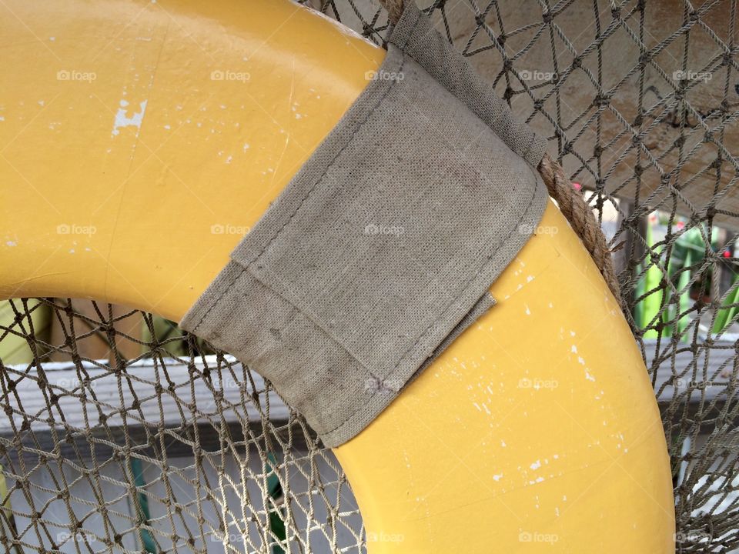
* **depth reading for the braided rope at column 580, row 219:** 38.9 cm
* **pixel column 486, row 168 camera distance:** 36.4 cm
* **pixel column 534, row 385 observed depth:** 37.0 cm
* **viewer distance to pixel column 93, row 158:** 34.8 cm
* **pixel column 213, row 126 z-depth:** 35.1 cm
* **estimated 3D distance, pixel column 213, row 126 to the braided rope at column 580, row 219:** 14.7 cm
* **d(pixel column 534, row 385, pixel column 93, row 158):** 18.1 cm
